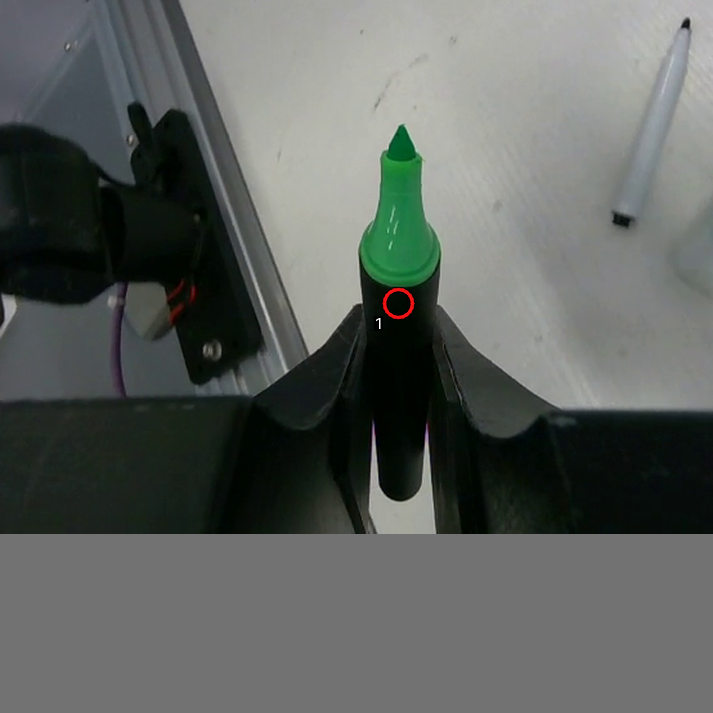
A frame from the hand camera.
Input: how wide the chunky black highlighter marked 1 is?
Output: Probably around 0.015 meters.
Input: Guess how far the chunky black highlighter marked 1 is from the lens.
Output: Somewhere near 0.097 meters.
